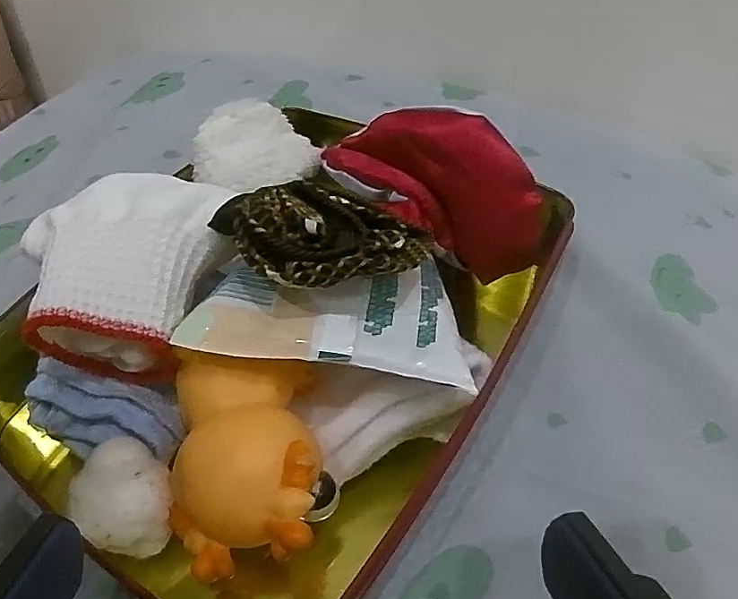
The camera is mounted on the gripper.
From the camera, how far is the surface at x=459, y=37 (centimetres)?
35.9 cm

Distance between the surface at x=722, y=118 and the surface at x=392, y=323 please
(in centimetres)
31.9 cm

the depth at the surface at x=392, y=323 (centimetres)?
17.8 cm

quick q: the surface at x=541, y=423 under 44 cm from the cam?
yes

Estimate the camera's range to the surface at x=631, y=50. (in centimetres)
31.7 cm

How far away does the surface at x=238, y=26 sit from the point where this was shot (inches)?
17.5 in

